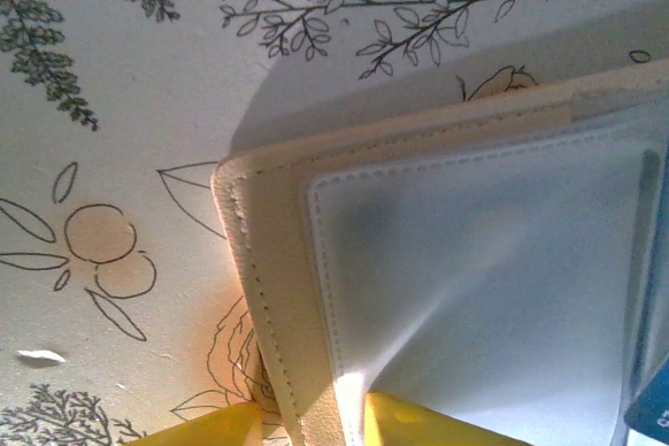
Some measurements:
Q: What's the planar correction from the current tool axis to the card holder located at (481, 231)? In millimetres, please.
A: right 30, then up 40
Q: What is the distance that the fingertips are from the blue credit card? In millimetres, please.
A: 72
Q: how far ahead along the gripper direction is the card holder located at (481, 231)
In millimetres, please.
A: 6
